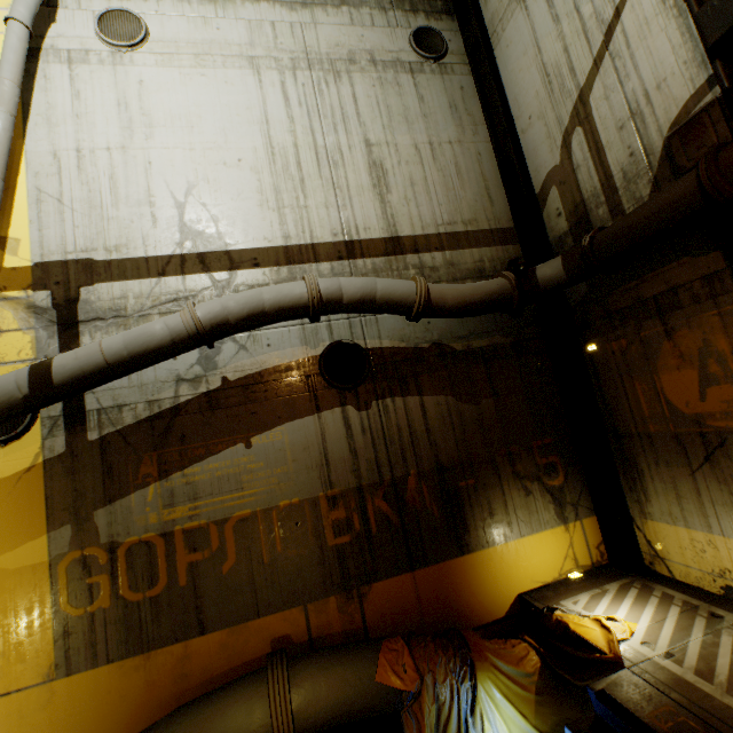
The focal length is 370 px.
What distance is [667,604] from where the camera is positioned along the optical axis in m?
4.80

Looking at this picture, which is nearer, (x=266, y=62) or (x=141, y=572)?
(x=141, y=572)

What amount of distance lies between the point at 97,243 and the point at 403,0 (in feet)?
25.9

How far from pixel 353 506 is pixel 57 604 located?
12.8 ft

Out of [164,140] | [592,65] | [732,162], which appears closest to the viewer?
[732,162]

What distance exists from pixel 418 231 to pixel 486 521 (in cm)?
512

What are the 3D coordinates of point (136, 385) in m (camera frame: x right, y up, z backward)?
(-3.31, -0.27, -5.28)

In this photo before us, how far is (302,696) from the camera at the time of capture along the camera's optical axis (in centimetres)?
393

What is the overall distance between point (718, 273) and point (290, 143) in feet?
21.5

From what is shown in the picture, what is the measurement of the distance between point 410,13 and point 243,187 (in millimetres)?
5506

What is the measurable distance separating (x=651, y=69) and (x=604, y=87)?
0.69 meters

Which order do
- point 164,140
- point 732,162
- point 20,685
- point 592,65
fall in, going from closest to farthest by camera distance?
point 732,162 → point 20,685 → point 592,65 → point 164,140

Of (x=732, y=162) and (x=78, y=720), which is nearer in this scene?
(x=732, y=162)

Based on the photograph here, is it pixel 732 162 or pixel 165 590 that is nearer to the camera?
pixel 732 162

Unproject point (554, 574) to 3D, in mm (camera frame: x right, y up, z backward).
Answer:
(3070, -3388, -5973)

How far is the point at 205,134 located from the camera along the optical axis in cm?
623

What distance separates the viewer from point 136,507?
16.4ft

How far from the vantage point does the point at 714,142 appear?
155 inches

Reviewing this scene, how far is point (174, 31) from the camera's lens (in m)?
6.50

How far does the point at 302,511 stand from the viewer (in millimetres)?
5398

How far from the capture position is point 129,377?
5.29m

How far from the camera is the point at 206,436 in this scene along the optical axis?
534 cm

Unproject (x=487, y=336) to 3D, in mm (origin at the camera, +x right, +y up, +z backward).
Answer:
(2165, 544, -6566)
